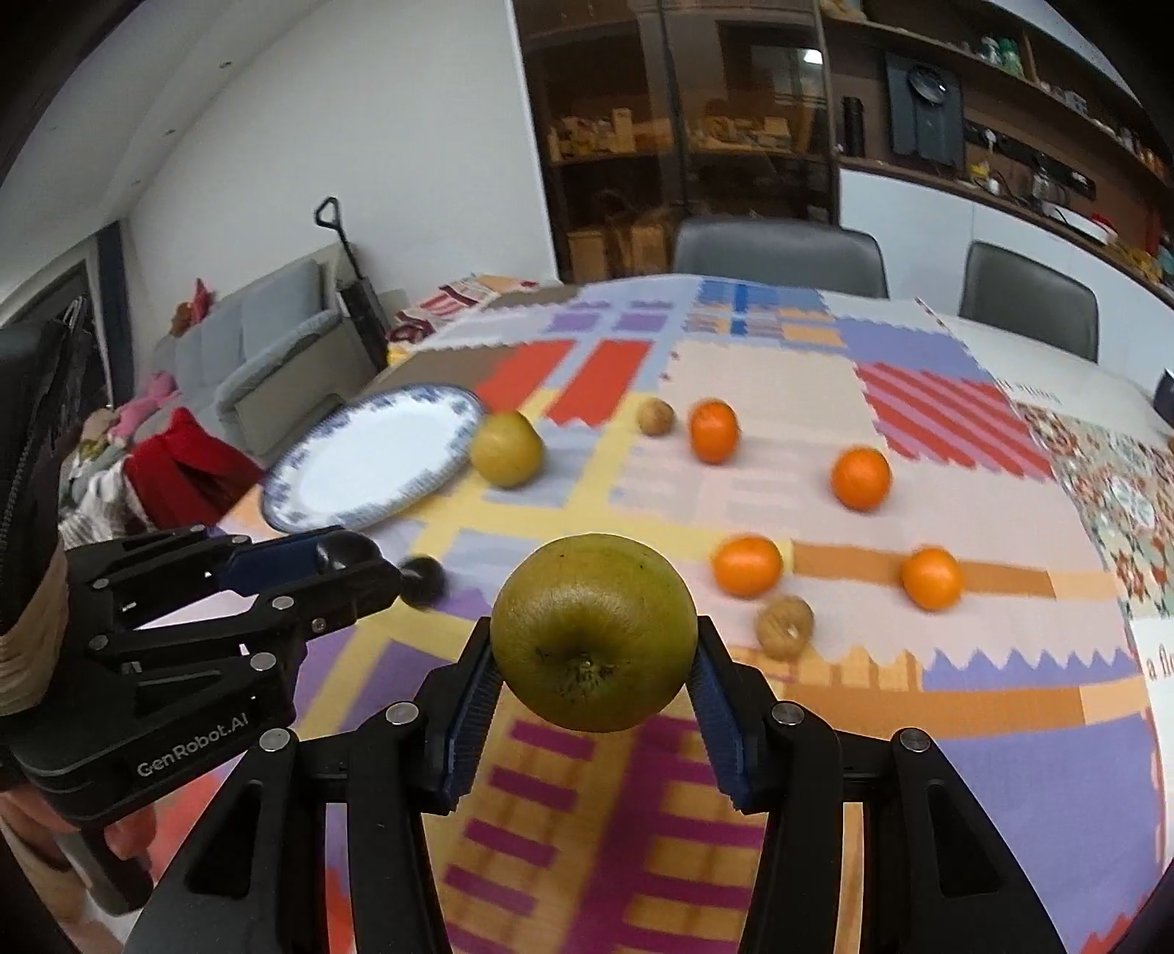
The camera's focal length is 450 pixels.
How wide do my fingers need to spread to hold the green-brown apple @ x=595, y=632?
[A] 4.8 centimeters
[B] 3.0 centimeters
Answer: [A] 4.8 centimeters
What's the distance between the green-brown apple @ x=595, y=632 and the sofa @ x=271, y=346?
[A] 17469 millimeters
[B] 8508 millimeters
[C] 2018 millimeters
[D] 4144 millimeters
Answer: [C] 2018 millimeters
